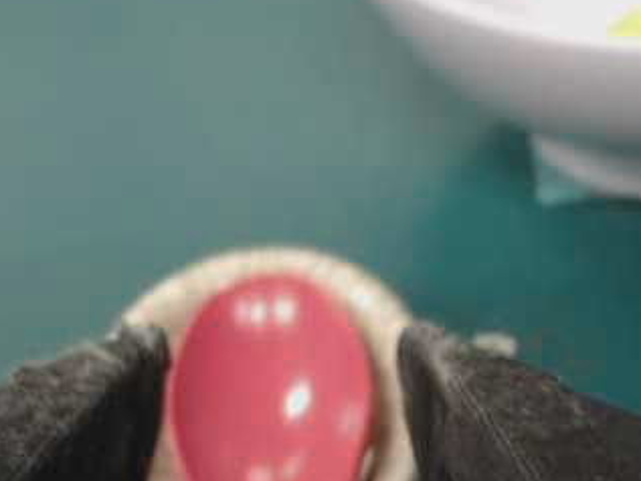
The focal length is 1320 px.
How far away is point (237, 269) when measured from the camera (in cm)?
26.2

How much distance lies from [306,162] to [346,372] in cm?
10.9

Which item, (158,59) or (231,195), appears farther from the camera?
(158,59)

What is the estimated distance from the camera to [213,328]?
0.246m

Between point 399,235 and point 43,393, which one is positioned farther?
point 399,235

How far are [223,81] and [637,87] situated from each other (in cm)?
15.1

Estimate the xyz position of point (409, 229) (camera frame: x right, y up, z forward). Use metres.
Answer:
(0.021, 0.003, 0.312)

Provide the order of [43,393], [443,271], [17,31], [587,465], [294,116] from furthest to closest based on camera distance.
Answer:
[17,31] → [294,116] → [443,271] → [43,393] → [587,465]

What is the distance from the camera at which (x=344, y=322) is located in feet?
0.794

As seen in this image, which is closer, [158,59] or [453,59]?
[453,59]

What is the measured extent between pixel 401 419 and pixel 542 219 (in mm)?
91

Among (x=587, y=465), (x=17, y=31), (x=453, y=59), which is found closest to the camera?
(x=587, y=465)

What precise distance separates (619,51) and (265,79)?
0.145 metres

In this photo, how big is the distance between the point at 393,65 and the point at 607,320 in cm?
11.3

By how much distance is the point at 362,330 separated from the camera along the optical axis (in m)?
0.252

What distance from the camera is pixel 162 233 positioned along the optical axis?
319mm

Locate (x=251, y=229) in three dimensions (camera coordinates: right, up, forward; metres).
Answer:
(-0.017, 0.003, 0.317)

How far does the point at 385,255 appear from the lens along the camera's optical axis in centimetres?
30.5

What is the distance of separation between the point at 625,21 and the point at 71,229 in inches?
5.68

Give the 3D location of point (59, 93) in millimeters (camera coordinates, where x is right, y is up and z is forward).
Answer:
(-73, 41, 371)

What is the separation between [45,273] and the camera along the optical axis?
312 millimetres

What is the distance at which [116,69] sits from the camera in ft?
1.238

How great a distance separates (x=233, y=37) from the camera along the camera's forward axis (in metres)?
0.384
